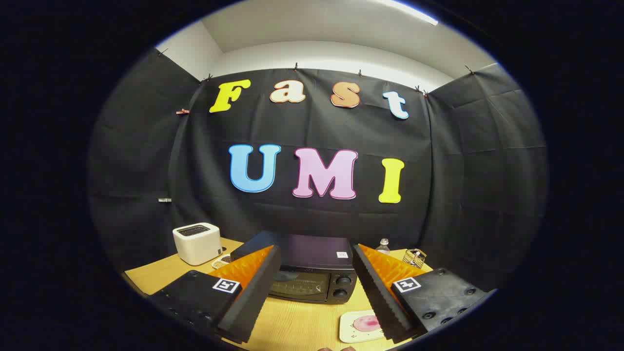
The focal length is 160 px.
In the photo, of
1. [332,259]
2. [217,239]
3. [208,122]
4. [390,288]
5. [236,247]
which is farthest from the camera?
[208,122]

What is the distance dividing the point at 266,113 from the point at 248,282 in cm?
101.5

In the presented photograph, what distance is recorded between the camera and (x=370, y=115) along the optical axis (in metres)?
0.912

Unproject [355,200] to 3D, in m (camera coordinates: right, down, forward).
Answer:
(0.219, 0.119, 0.873)

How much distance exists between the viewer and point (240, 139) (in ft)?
2.823

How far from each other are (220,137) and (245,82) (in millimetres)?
539

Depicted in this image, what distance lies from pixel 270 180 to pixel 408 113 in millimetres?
1093

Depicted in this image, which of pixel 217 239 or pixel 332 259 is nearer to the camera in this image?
pixel 332 259

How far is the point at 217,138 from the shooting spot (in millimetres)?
850

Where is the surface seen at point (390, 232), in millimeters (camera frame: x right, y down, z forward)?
(460, 358, 871)

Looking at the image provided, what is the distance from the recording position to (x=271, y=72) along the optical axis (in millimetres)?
899

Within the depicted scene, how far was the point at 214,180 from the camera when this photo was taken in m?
0.831

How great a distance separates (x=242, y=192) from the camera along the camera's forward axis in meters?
0.844

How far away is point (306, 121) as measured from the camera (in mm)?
887

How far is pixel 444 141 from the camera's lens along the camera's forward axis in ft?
2.695

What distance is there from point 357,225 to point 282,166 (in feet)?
1.873

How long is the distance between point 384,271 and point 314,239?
445mm

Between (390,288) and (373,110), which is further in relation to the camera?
(373,110)

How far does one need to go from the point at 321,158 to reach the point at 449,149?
887 mm

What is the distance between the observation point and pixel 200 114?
0.848 m

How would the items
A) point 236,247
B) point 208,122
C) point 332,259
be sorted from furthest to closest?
point 208,122 → point 236,247 → point 332,259

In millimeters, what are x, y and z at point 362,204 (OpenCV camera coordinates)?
(263, 150, 873)

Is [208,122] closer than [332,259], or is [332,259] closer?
[332,259]
